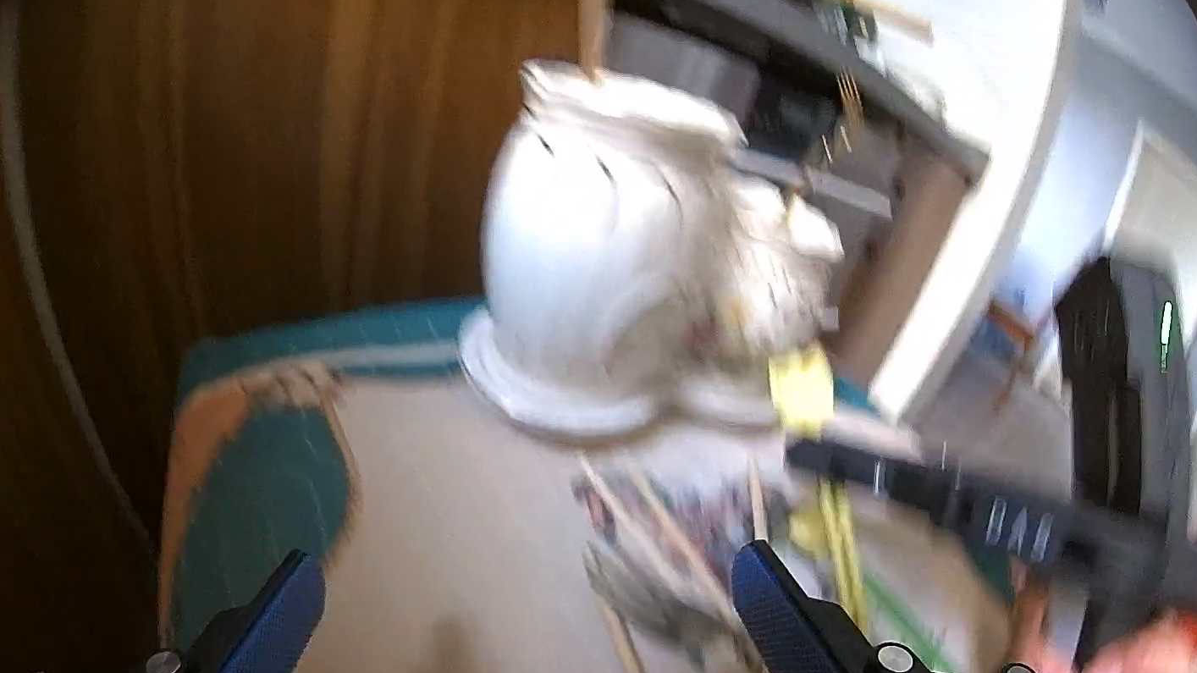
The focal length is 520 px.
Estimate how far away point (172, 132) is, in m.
0.270
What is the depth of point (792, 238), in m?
0.195
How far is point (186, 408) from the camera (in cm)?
21.5
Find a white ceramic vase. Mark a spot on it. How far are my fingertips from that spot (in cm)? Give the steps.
Where the fingertips would meet: pixel (527, 544), depth ≈ 13.1 cm
White ceramic vase: pixel (605, 199), depth ≈ 16.3 cm
Forward = object depth - fingertip depth = 16.3 - 13.1 = 3.2 cm
Right of the fingertips ≈ 2.6 cm
Down from the fingertips ≈ -10.4 cm
Distance = sqrt(forward^2 + right^2 + down^2) = sqrt(3.2^2 + 2.6^2 + (-10.4)^2) = 11.2 cm
